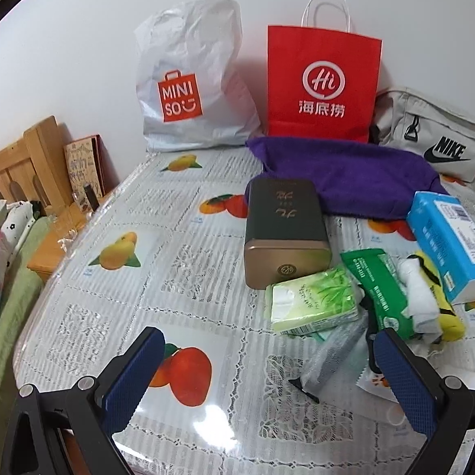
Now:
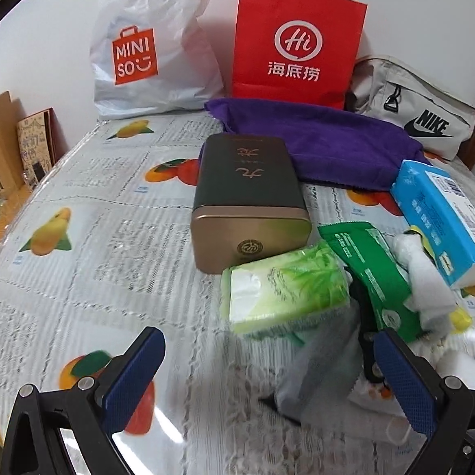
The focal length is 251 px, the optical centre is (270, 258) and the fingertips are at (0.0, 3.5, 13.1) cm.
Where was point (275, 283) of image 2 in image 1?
[304, 296]
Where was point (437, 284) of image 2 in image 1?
[426, 298]
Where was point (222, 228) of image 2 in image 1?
[266, 256]
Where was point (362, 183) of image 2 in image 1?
[380, 214]
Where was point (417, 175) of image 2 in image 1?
[426, 205]
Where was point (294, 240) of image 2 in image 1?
[319, 264]
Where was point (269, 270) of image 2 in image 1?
[301, 286]
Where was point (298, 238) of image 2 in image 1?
[322, 263]
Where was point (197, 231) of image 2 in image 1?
[248, 258]
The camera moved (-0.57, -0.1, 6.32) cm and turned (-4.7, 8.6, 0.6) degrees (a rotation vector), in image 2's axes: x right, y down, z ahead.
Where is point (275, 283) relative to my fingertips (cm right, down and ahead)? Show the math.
Match in image 1: (304, 296)
Lens distortion: small
With the camera's turn undone = (304, 296) rotated by (4.7, -8.6, -0.6) degrees = (266, 275)
Parallax in x = 266 - 275 = -9 px, too small to triangulate
Estimated depth ≈ 15.6 cm
Right of the camera = (x - centre x) × depth / focal length = (275 - 270) × 15.6 / 251 = 0.3 cm
Down from the camera = (y - centre y) × depth / focal length = (283 - 258) × 15.6 / 251 = 1.6 cm
Offset = (right, down, depth) - fingertips = (0.3, 1.6, 15.6) - (0.0, 3.5, 13.1) = (0.3, -1.9, 2.5) cm
Between the fingers? no
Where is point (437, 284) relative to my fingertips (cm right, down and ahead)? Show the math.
Match in image 1: (426, 298)
Lens distortion: noticeable, but triangulation still works here
With the camera's turn undone = (426, 298) rotated by (4.7, -8.6, -0.6) degrees = (377, 274)
Parallax in x = 377 - 437 = -60 px
Pixels from centre = 377 - 270 = 107 px
Depth = (focal length × move right - pixels from centre × move ahead) / parallax = (251 × (-0.57) - 107 × 6.32) / (-60) = (-143.07 - 676.24) / (-60) = -819.31 / (-60) = 13.7 cm
Right of the camera ≈ 11.0 cm
Down from the camera ≈ 1.7 cm
Offset = (right, down, depth) - fingertips = (11.0, 1.7, 13.7) - (0.0, 3.5, 13.1) = (11.0, -1.8, 0.6) cm
Between the fingers? no
